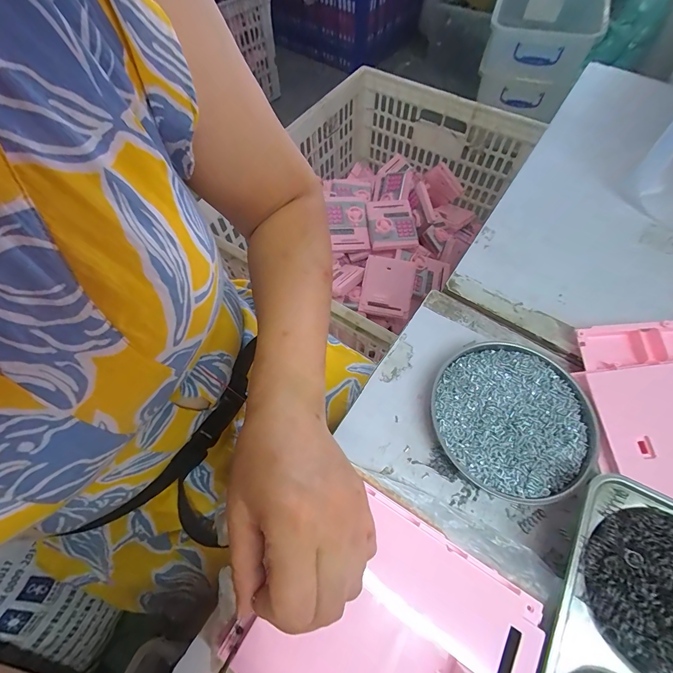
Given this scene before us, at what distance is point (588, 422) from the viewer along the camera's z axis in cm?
29.1

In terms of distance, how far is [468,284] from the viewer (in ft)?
1.22

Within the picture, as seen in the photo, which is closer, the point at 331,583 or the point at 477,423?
the point at 331,583

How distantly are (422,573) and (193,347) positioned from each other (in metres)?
0.21

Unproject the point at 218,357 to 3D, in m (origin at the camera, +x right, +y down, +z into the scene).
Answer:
(-0.101, 0.019, 0.293)

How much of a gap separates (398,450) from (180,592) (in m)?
0.25

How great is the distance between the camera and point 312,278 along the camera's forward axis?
11.11 inches

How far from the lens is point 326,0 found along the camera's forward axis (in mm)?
1642

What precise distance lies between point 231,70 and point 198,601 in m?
0.45

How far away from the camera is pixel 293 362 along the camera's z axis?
23.3cm

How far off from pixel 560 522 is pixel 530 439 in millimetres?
66

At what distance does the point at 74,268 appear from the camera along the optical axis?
155 millimetres

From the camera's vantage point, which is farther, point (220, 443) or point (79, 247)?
point (220, 443)

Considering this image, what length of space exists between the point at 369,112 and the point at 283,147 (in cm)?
107.5

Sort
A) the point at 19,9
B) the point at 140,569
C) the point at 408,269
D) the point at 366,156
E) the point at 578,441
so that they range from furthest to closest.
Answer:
1. the point at 366,156
2. the point at 408,269
3. the point at 140,569
4. the point at 578,441
5. the point at 19,9

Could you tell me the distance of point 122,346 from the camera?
178mm

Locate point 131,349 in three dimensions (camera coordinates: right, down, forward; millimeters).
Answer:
(-110, 7, 183)

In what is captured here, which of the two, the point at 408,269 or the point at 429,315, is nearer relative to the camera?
the point at 429,315

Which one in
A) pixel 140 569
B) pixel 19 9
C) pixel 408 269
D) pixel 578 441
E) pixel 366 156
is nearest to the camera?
pixel 19 9

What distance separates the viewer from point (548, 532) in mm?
270

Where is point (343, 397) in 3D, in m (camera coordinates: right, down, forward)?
(0.008, 0.067, 0.369)

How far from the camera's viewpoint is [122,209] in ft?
0.55

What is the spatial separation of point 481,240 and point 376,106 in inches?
38.38
